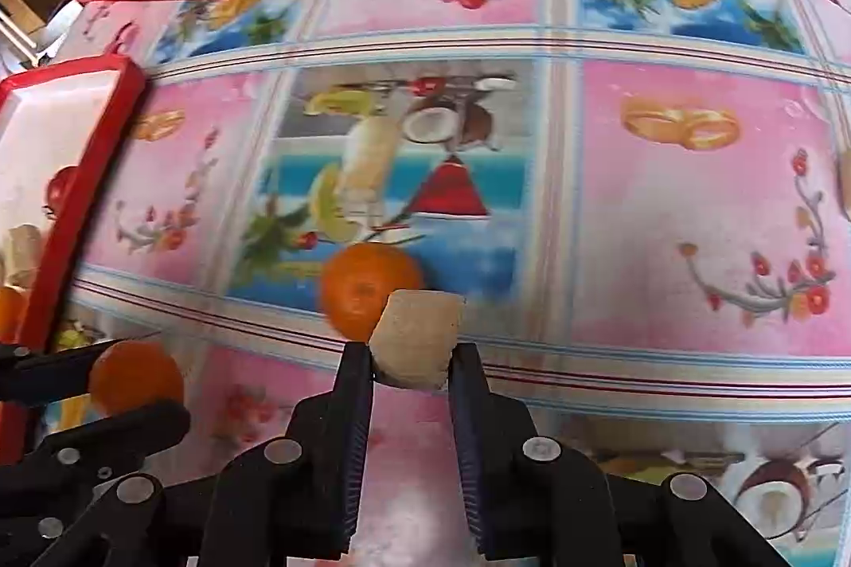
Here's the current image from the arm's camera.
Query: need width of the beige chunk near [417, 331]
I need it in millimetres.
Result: About 20 mm across.
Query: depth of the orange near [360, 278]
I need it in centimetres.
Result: It's about 16.2 cm away.
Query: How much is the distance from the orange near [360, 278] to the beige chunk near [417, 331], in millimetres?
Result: I'd say 44 mm.
